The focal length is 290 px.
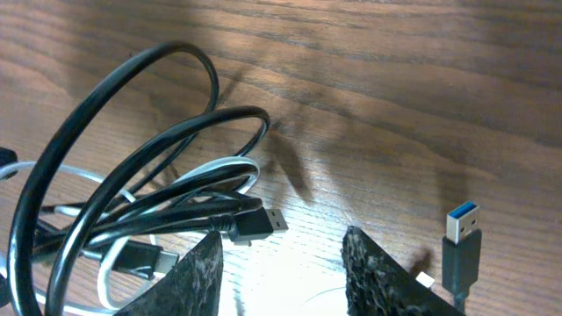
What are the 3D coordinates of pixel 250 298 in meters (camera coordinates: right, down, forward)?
(-0.017, 0.086, 0.173)

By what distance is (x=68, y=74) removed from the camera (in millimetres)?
224

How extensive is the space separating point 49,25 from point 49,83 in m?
0.048

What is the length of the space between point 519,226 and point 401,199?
5.3 cm

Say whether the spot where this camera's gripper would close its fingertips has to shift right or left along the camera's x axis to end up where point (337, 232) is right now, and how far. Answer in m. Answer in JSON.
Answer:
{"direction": "right", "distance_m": 0.033}

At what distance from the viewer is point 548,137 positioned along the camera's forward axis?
0.133 metres

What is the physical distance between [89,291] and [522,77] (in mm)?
303

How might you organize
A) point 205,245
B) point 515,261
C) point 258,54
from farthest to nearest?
point 258,54 > point 515,261 > point 205,245

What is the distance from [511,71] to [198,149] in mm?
178

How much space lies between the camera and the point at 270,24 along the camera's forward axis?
17.6 centimetres

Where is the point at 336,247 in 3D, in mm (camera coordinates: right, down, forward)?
(33, 51, 159)

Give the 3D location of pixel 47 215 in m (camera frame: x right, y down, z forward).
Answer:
(-0.180, 0.046, 0.221)

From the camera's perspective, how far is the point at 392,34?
0.510 feet

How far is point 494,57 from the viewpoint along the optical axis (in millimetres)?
141

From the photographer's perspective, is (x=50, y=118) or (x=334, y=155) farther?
(x=50, y=118)

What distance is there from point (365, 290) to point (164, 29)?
204 millimetres

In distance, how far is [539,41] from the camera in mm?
136

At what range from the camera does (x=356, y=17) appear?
16.2 cm

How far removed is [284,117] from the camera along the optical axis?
0.171 metres

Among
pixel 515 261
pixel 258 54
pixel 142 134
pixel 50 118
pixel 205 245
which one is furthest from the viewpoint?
pixel 50 118

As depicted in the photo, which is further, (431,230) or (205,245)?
(431,230)

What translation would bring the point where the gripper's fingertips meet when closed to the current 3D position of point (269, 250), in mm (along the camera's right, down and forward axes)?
(-5, 21, 76)

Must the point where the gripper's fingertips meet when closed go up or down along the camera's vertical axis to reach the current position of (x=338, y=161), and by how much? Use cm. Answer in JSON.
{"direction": "up", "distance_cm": 3.2}

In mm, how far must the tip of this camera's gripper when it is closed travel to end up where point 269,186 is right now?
79

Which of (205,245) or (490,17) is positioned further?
(490,17)

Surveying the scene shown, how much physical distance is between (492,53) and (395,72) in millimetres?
46

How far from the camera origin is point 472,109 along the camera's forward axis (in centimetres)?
14.3
